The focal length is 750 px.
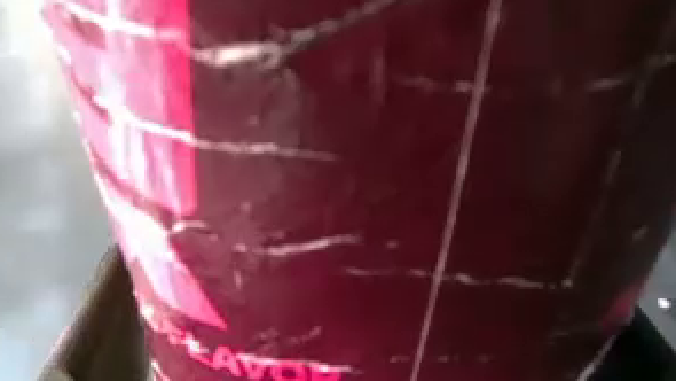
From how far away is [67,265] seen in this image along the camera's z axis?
0.908ft

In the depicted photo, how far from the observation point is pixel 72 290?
0.269 m

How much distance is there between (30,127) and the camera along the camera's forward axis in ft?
1.084

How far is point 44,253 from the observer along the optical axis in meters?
0.281

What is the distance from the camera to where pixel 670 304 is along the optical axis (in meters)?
0.196

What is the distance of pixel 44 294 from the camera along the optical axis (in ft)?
0.879

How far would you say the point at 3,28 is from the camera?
38.5 cm

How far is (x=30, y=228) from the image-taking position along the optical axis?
0.951 ft
